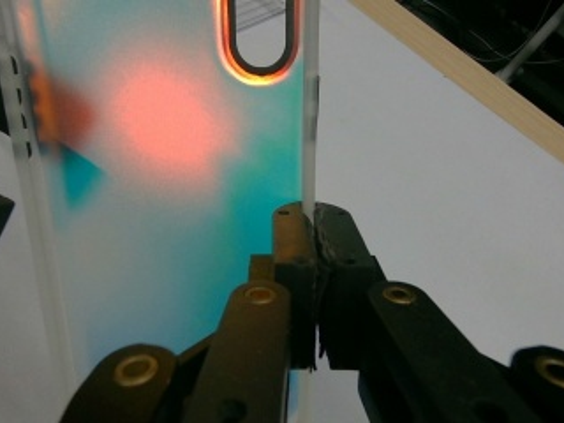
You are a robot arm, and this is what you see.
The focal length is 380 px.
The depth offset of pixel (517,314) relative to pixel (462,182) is -0.051 meters.
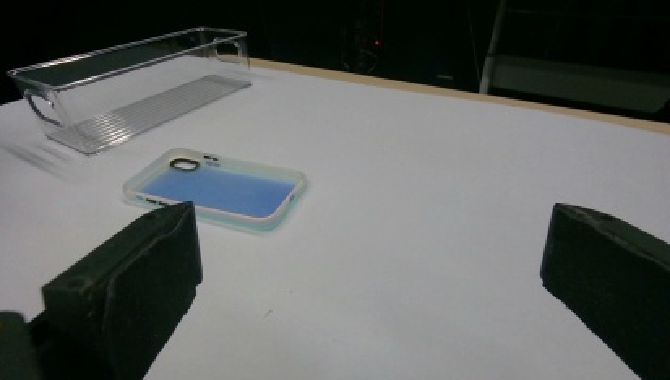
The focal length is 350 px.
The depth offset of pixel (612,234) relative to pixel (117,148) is -0.315 meters.
